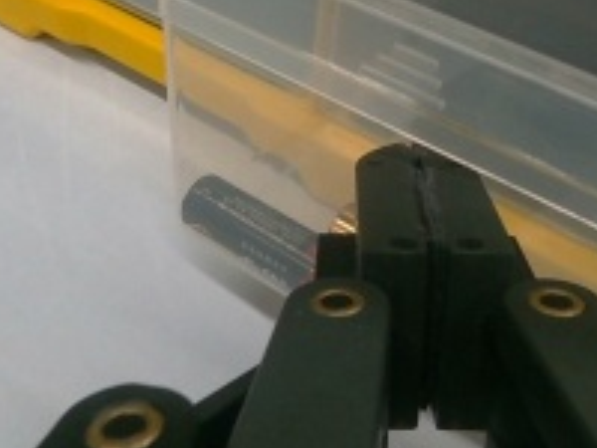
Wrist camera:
How far is point [114, 22] from me, looking through this camera? I need it in cm.
Approximately 23.4 centimeters

does point [150, 144] exceed 50 centimeters in distance from the camera
No

How far from point [443, 141] is point [150, 144]? I need it in cm.
Approximately 15.2 centimeters

In this photo, does point [34, 225] lie less than 40 centimeters from the point the shot was taken from?
Yes

I'd like the distance from the camera to point [443, 141]. I need it in cm.
Approximately 9.4 centimeters

